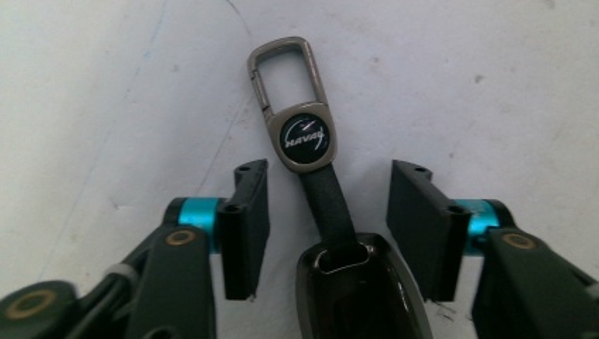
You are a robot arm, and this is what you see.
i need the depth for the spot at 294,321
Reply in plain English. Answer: The estimated depth of the spot at 294,321 from the camera is 0.113 meters.
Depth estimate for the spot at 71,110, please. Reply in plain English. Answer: The z-distance from the camera to the spot at 71,110 is 0.104 meters.
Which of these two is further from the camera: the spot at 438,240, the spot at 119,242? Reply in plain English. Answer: Comparing the spot at 119,242 and the spot at 438,240, the more distant object is the spot at 119,242.
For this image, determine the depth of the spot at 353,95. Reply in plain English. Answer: Along the camera's viewing axis, the spot at 353,95 is 0.102 meters out.
